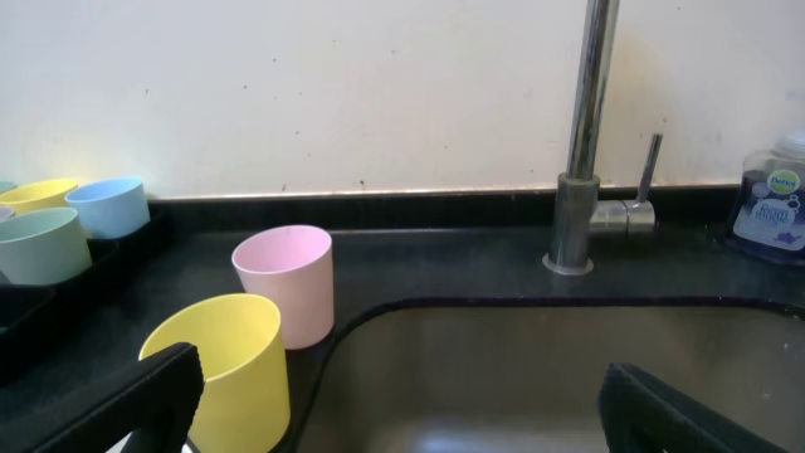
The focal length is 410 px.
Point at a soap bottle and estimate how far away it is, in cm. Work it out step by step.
Position in the image: (774, 203)
Opposite edges: (766, 150), (766, 258)
Size in the image = 258 - 150 = 108 px
Real size ~ 10.6 cm
Distance from the camera = focal length * real size / size in the image = 410 * 10.6 / 108 = 40.2 cm
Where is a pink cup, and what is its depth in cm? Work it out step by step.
Position in the image: (287, 283)
Opposite edges: (244, 289), (332, 285)
Size in the image = sqrt((332 - 244)**2 + (289 - 285)**2) = 88 px
Real size ~ 6.6 cm
Distance from the camera = focal length * real size / size in the image = 410 * 6.6 / 88 = 30.8 cm
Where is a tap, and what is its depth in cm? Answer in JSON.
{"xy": [581, 140], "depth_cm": 35.4}
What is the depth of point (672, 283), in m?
0.37
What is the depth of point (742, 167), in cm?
41.0
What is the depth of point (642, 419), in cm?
8.1
